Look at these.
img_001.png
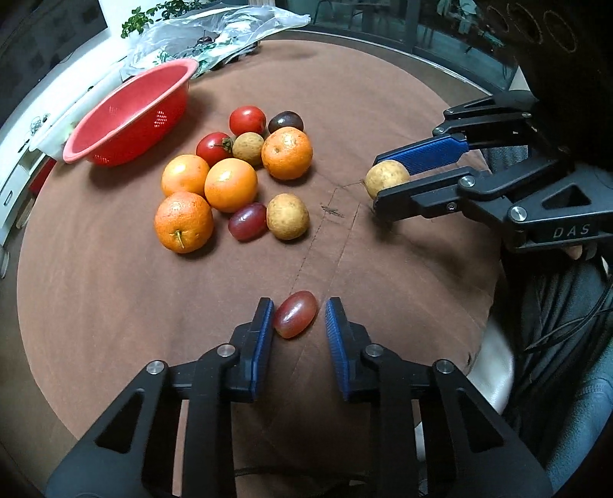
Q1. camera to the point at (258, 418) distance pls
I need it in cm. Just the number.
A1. 11.7

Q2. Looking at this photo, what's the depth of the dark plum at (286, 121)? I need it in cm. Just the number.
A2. 19.4

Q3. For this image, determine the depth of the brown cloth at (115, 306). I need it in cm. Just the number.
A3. 15.3

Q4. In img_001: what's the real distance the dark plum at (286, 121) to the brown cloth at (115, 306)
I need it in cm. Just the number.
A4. 22.4

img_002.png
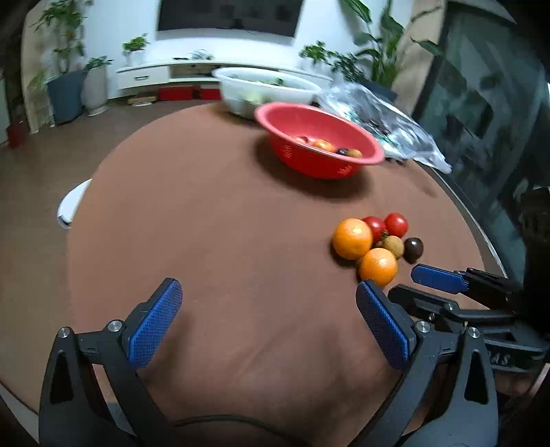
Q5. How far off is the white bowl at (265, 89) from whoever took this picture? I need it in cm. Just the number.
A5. 35.1

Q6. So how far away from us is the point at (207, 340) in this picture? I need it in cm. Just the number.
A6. 14.3

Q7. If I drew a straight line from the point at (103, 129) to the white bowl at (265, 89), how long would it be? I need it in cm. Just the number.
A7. 182.4

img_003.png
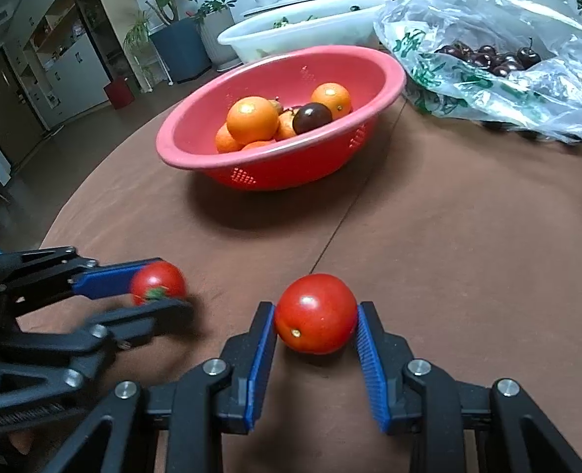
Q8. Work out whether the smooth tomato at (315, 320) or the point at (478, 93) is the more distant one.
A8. point at (478, 93)

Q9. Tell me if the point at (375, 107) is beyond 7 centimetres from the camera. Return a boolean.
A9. true

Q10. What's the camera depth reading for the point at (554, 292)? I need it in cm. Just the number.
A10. 11.1

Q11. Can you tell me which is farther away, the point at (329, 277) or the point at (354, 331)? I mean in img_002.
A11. point at (329, 277)

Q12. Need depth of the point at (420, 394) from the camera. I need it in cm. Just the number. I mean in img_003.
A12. 6.3

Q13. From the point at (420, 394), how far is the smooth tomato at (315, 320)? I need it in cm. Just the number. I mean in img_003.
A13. 4.8

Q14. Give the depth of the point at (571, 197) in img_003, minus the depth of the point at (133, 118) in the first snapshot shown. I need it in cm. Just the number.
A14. -2.3

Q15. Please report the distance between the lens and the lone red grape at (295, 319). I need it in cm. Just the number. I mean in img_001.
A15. 13.0

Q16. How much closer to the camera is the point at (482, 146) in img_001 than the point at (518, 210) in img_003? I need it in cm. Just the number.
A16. 3.5

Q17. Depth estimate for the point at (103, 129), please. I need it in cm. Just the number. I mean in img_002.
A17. 131.1

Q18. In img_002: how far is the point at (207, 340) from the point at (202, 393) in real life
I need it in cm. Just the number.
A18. 4.5

